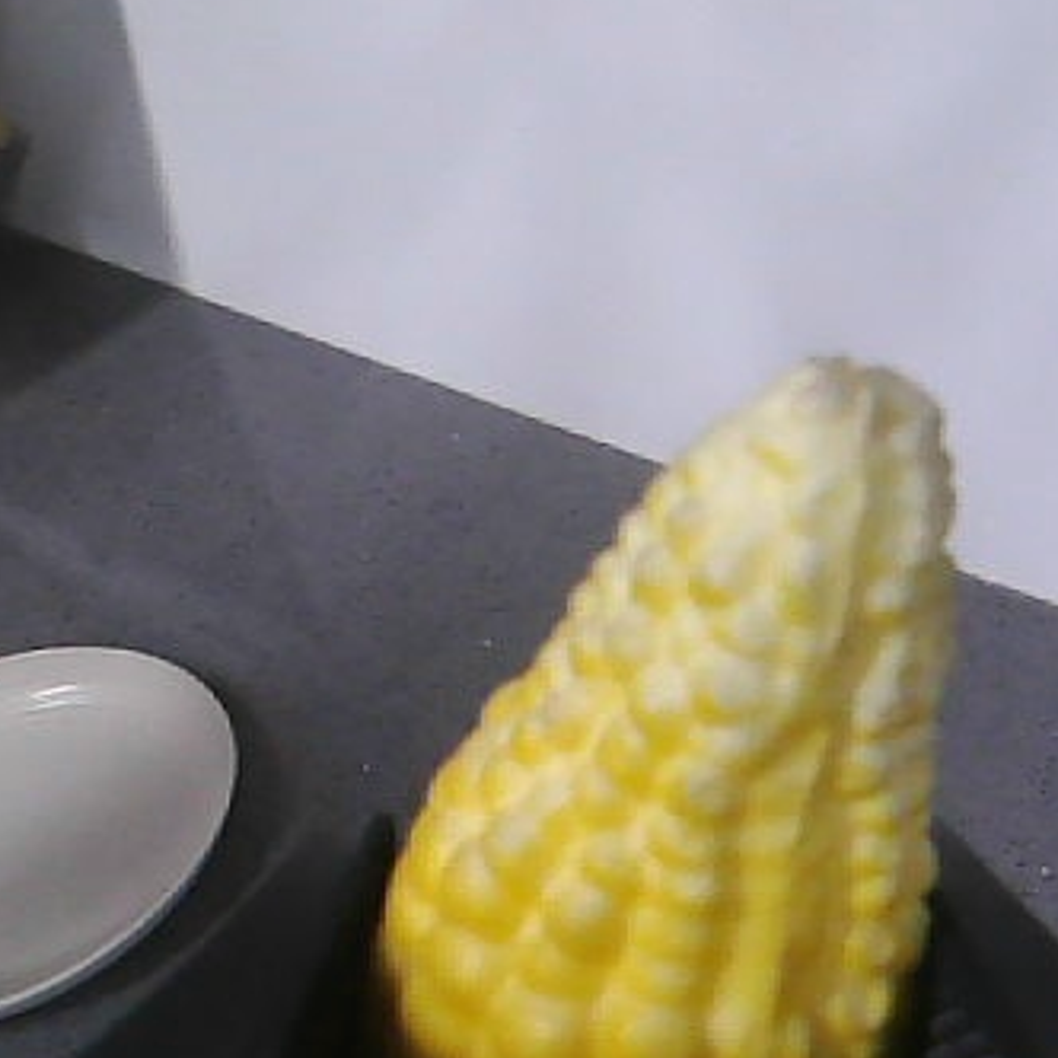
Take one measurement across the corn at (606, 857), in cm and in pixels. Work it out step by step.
True size: about 3.3 cm
Endpoints: (414, 833), (922, 898)
Size in the image = sqrt((922 - 414)^2 + (898 - 833)^2) = 512 px
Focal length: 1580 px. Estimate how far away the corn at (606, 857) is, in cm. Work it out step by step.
Distance from the camera = focal length * true size / size in the image = 1580 * 3.3 / 512 = 10.2 cm
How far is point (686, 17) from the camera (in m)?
0.716
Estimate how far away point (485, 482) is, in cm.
88.3
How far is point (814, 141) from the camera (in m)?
0.705
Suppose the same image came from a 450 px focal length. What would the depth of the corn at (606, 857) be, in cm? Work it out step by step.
Distance from the camera = focal length * true size / size in the image = 450 * 3.3 / 512 = 2.9 cm
